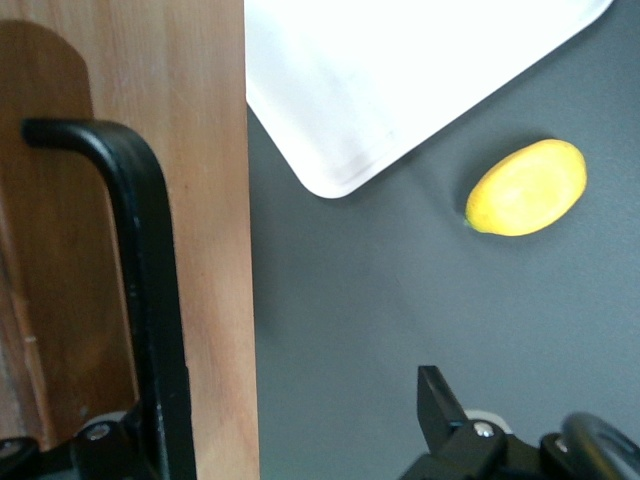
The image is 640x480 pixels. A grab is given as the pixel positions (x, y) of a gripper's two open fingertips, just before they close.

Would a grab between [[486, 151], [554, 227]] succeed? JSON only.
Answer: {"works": true}

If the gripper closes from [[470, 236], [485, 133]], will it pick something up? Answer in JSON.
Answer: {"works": false, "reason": "slips"}

